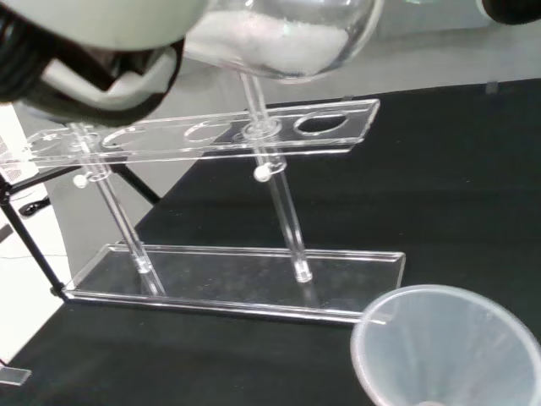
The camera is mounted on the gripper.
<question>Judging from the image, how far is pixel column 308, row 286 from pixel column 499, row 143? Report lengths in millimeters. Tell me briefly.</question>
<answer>The real-world distance between pixel column 308, row 286 and pixel column 499, row 143 is approximately 347mm.</answer>
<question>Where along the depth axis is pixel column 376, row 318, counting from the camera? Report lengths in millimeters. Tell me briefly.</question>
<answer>Looking through the camera, pixel column 376, row 318 is about 275mm away.</answer>
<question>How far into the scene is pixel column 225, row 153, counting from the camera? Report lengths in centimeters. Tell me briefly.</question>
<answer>The distance from the camera to pixel column 225, row 153 is 44.2cm.</answer>
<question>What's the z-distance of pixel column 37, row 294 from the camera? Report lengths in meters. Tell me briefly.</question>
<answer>From where the picture was taken, pixel column 37, row 294 is about 1.197m away.</answer>
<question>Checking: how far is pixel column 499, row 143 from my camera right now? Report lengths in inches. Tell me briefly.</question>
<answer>The camera is separated from pixel column 499, row 143 by 27.4in.</answer>
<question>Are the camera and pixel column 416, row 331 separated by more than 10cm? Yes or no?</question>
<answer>Yes</answer>
